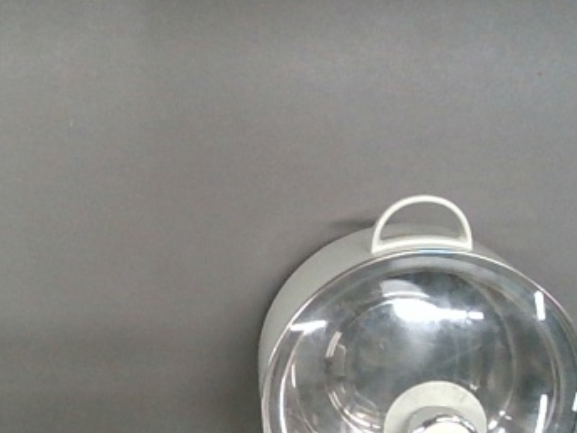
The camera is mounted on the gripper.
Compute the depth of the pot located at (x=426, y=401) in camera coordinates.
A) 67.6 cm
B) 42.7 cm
B) 42.7 cm
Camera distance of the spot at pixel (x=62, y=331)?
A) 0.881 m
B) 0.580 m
B) 0.580 m
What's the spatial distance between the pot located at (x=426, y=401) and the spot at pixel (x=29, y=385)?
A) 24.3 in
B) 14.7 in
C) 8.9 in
B) 14.7 in
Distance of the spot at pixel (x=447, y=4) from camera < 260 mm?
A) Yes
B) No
B) No
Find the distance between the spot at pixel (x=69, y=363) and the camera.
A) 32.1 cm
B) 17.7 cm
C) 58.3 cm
C) 58.3 cm
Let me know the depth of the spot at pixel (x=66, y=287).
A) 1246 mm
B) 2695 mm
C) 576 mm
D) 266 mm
C) 576 mm
